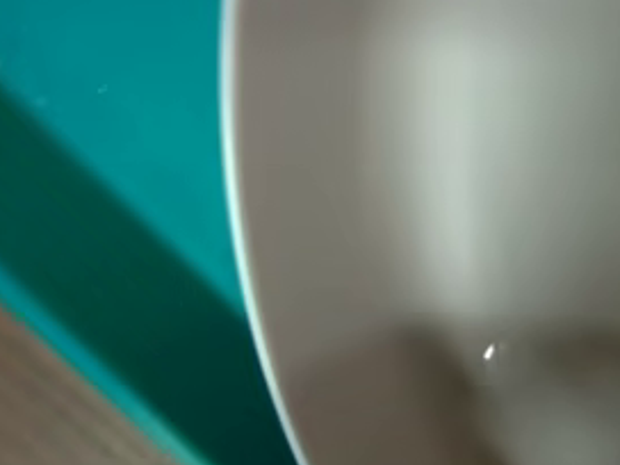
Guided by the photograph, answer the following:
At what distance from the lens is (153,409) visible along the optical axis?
0.341ft

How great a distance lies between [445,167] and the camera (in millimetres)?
83

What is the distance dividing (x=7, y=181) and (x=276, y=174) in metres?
0.05

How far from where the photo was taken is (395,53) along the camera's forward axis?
81 millimetres

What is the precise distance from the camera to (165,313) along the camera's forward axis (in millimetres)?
109

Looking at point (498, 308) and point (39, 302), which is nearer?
point (498, 308)

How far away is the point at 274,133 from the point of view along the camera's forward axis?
3.21 inches

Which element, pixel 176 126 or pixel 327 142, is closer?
pixel 327 142

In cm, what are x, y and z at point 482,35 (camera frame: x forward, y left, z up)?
(7.9, -1.9, 2.1)

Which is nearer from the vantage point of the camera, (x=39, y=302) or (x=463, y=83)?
(x=463, y=83)

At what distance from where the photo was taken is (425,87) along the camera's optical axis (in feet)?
0.27

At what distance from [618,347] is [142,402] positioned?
0.06m

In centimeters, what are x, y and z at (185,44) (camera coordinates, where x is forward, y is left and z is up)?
(9.9, 1.5, 2.3)

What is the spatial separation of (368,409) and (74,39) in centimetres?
6.2

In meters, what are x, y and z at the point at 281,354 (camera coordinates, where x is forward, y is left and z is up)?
(0.085, 0.003, -0.014)

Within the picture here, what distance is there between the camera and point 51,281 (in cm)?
10.8

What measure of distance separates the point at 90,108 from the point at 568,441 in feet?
0.25

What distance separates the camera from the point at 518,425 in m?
0.09

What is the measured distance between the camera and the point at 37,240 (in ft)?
0.36
